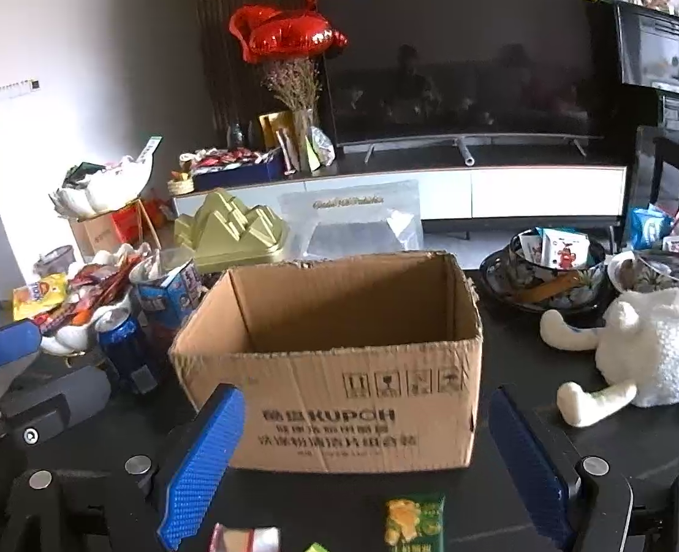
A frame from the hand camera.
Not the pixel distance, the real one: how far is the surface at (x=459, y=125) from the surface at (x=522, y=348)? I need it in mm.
About 1338 mm.
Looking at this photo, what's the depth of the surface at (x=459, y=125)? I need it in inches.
About 58.7 in.
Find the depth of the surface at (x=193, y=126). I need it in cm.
About 327.8 cm.
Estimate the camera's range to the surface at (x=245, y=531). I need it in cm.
About 26.6 cm.
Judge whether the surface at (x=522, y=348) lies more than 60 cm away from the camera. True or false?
False.
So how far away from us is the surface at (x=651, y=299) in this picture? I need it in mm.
About 311 mm.
